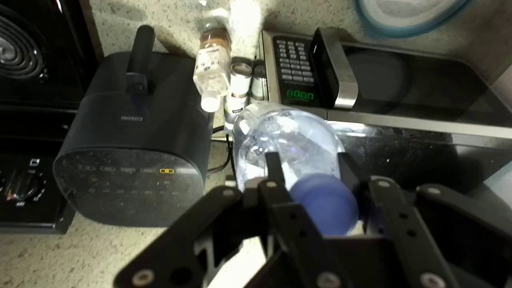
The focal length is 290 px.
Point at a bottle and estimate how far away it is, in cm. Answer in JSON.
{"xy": [212, 61], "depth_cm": 52.7}
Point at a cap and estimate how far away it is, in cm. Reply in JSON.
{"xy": [210, 97], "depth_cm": 51.7}
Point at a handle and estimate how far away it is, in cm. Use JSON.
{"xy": [145, 36], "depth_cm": 55.3}
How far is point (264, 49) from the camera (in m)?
0.535
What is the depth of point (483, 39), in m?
0.662
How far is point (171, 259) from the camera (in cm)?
8.5
